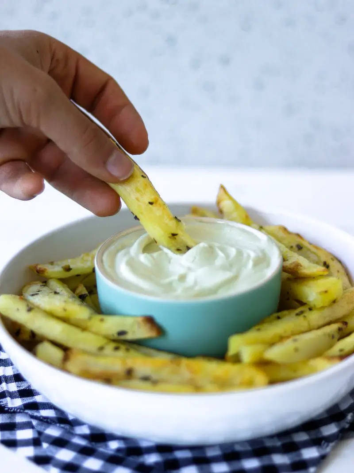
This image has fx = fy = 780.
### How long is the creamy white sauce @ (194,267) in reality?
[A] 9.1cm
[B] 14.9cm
[A] 9.1cm

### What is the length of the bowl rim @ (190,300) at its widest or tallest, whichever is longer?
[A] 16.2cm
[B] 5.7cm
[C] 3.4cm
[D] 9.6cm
[D] 9.6cm

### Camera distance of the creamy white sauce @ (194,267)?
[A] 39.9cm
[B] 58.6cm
[A] 39.9cm

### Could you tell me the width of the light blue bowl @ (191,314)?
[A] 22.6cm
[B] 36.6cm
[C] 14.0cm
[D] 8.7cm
[D] 8.7cm

